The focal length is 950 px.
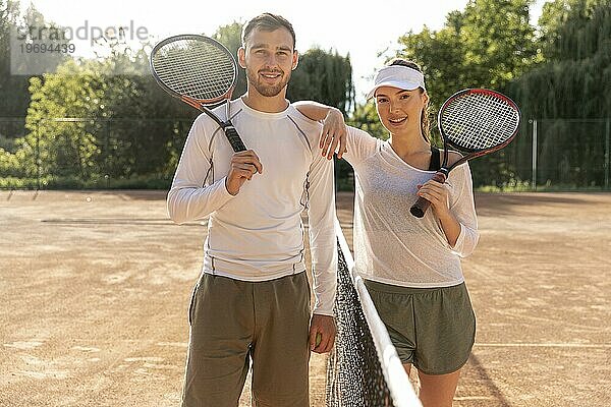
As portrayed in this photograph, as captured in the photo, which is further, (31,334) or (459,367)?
(31,334)

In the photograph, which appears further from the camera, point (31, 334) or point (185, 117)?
point (185, 117)

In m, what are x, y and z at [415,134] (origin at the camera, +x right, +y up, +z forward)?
(0.31, 0.19, 2.68)

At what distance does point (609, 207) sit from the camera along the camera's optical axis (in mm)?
15984

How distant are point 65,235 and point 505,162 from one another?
42.5 ft

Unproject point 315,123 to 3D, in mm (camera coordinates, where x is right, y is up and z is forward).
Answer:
(26, 213, 2543)

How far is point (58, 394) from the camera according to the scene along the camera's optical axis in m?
4.22

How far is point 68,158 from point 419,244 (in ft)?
64.8

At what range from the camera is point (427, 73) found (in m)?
24.1

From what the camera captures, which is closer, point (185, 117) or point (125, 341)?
point (125, 341)

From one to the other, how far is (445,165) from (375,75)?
12.9 inches

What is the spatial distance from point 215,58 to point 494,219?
1117 centimetres

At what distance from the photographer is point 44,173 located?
21.5 metres

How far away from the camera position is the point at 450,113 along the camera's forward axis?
3018 mm

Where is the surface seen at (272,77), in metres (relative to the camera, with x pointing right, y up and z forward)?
(-0.08, 0.32, 2.43)

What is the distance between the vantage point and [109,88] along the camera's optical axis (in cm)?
2358

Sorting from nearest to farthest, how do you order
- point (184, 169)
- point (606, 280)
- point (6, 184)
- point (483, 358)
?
point (184, 169) < point (483, 358) < point (606, 280) < point (6, 184)

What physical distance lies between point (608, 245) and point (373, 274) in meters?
8.11

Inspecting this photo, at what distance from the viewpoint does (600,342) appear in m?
5.41

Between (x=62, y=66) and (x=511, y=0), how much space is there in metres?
14.1

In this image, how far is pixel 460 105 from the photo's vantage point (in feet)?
9.95

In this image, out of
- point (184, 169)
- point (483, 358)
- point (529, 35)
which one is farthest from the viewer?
point (529, 35)

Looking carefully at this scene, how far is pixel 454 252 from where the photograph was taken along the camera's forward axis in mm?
2674
